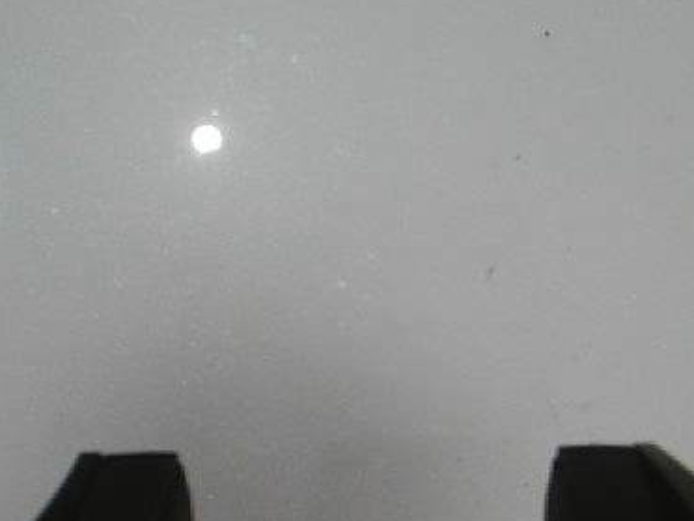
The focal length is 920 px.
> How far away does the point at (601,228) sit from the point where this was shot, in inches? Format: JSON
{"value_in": 14.5}
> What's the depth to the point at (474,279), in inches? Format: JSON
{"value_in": 14.1}
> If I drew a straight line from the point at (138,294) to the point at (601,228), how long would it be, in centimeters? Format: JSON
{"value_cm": 18.4}
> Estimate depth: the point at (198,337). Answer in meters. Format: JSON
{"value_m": 0.349}
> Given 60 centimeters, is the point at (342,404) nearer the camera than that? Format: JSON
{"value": true}
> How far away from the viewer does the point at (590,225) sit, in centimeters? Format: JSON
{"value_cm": 36.8}
